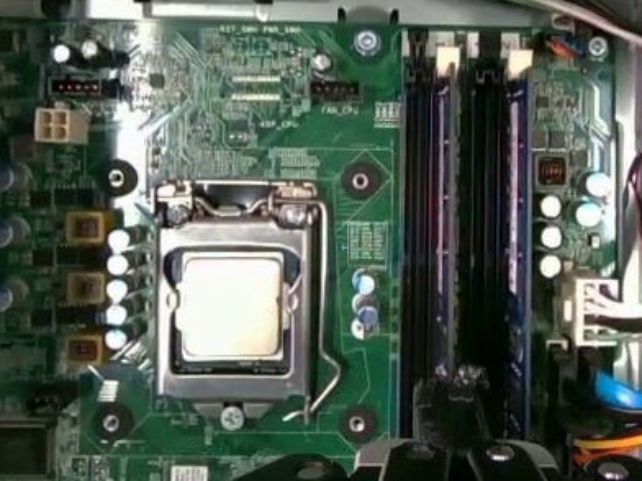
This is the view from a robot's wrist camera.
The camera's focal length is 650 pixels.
Using the processor socket as the origin, is the green motherboard near <264, 105> up or down along the image's vertical axis?
[1] up
[2] down
Answer: 1
Is the processor socket less than 0.5 in wide?
[1] No
[2] Yes
Answer: 1
